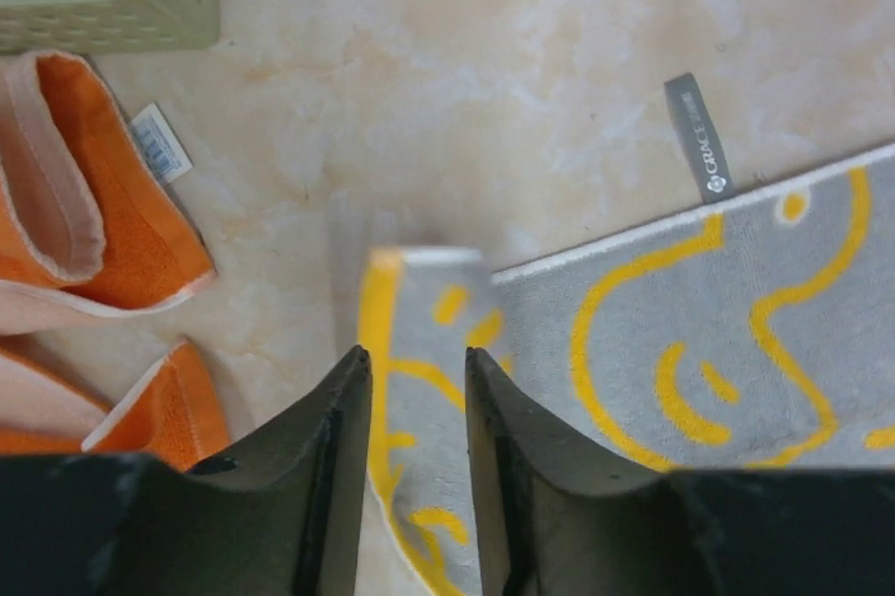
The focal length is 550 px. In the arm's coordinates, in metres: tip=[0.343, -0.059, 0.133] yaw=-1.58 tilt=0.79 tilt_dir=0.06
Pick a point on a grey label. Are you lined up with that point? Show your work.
Grey label: at (699, 139)
Where the gripper would land if lowered straight down: (435, 312)
Gap right in the picture ≈ 0.120 m
Gap up in the picture ≈ 0.081 m
Picture right, in the arm's axes = (cos(yaw), sin(yaw)) = (cos(-1.58), sin(-1.58)) = (-0.009, -1.000)
Picture up, in the arm's axes = (-sin(yaw), cos(yaw)) = (1.000, -0.009)
Move = gap right × picture right + gap up × picture up = 0.120 × (-0.009, -1.000) + 0.081 × (1.000, -0.009) = (0.080, -0.121) m
Goal = tip + move = (0.343, -0.059) + (0.080, -0.121) = (0.423, -0.180) m
Distance to move = √(0.080² + (-0.121)²) = 0.145 m
Lined up (within 0.02 m)? 0.145 ≥ 0.02, so no
